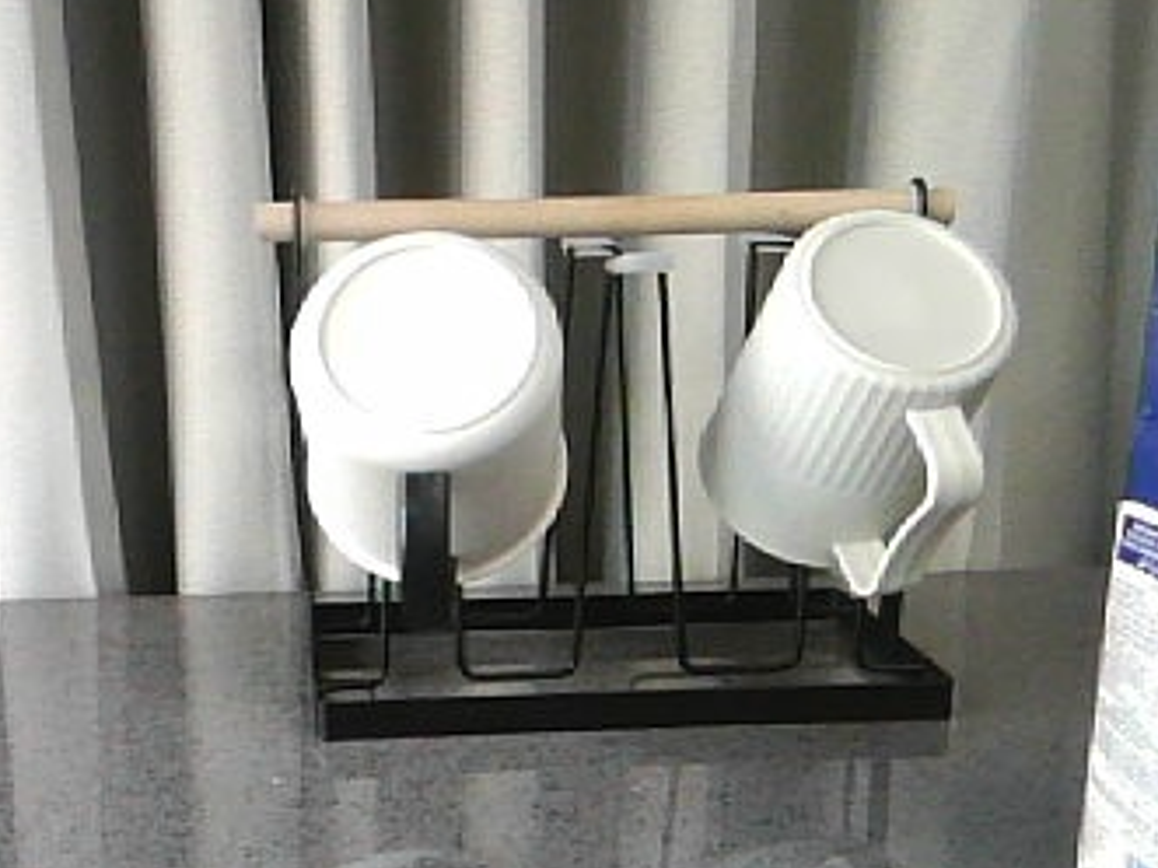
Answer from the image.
### Estimate depth: the cup at 841,460. Measure in cm. Answer in JSON.
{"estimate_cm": 54.7}

### Can you estimate how wide the cup at 841,460 actually is? Measure in cm. Answer in JSON.
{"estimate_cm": 8.4}

